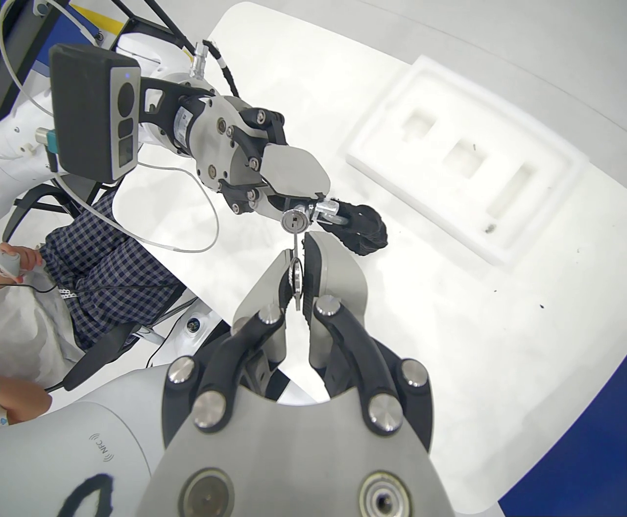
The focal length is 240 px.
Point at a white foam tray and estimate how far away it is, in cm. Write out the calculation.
Location: (477, 166)
Edges: (382, 98), (550, 217)
Span in the image = √((550 − 382)² + (217 − 98)²) = 206 px
Physical span ≈ 32.1 cm
Distance from the camera = focal length × physical span / span in the image = 240 × 32.1 / 206 = 37.4 cm
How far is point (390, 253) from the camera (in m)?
0.409
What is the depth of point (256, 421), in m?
0.058
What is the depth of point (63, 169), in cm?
13.7
